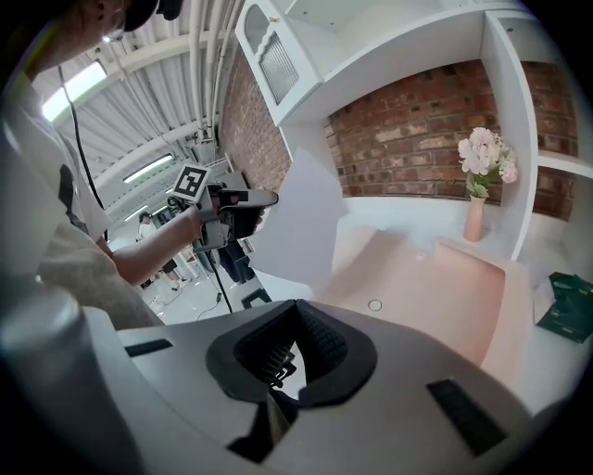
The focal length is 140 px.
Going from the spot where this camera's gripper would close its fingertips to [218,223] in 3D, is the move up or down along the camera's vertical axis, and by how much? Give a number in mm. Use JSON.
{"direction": "up", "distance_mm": 73}

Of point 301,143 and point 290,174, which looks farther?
point 301,143

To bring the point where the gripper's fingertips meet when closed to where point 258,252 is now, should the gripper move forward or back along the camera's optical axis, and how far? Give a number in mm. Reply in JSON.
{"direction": "forward", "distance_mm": 147}

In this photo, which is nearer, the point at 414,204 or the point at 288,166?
the point at 414,204

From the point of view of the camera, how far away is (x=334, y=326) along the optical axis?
69 millimetres

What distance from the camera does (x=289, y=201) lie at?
0.274m

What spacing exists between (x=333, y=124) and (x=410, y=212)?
58.1 cm

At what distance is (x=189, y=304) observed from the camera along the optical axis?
6.513 ft

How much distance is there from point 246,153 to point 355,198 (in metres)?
1.848

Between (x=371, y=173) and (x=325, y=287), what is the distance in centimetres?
58.8

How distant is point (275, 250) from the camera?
0.859ft

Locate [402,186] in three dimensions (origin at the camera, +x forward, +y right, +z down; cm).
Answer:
(51.5, 46.6, -20.9)

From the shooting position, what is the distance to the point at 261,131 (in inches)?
47.46

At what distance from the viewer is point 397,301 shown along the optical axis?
241 millimetres

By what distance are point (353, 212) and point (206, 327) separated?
75.0 centimetres

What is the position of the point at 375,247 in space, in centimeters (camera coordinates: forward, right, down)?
(40.7, 24.9, 4.0)

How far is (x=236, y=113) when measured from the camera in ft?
4.692

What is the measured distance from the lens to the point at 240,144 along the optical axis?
1834 mm

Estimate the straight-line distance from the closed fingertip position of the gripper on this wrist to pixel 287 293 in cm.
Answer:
30.0

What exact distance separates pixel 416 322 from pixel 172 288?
13.458ft

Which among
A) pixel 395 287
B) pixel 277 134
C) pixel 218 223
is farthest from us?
pixel 277 134

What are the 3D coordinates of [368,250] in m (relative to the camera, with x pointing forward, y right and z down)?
(0.411, 0.224, 0.049)

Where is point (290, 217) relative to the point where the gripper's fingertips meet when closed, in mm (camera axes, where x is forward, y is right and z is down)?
(167, -5, -86)

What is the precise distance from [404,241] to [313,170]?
351mm

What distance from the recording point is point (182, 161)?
3212mm

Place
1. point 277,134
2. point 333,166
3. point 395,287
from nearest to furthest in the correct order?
point 395,287, point 333,166, point 277,134
